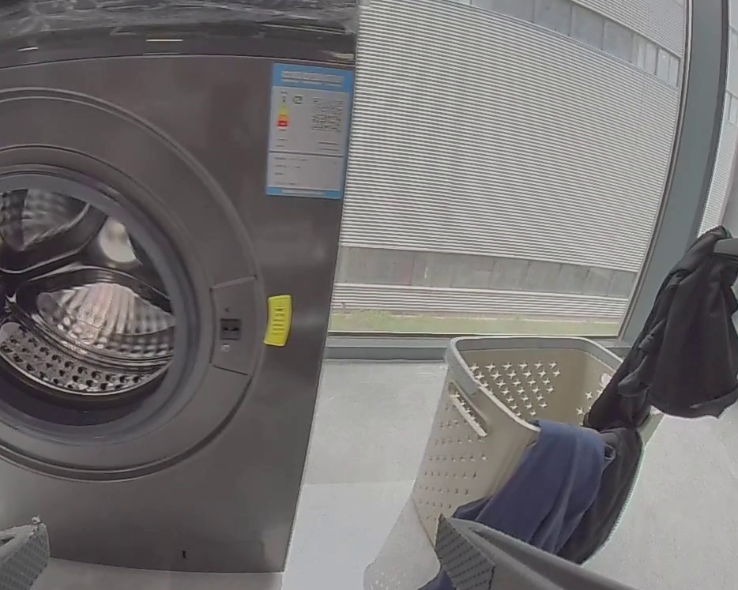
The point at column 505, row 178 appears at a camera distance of 1.3 m.
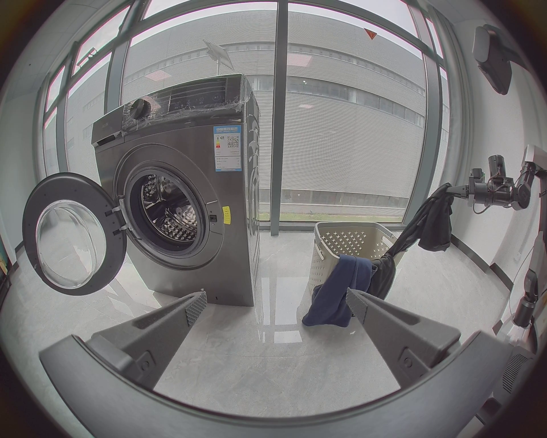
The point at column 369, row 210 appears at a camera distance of 1.3 m.
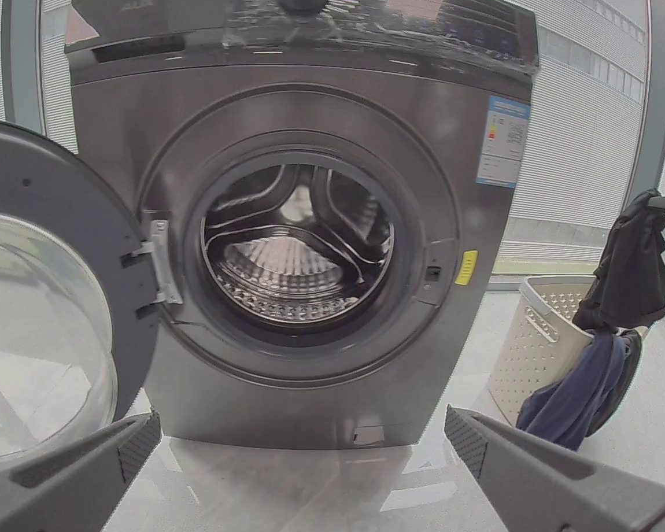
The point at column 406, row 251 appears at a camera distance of 0.4 m.
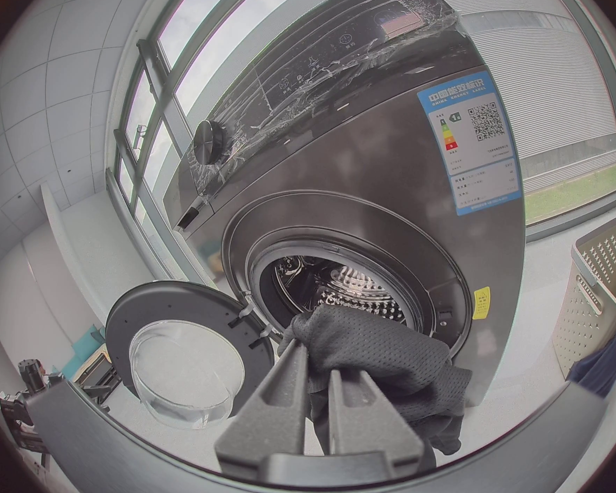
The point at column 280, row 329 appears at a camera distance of 0.4 m.
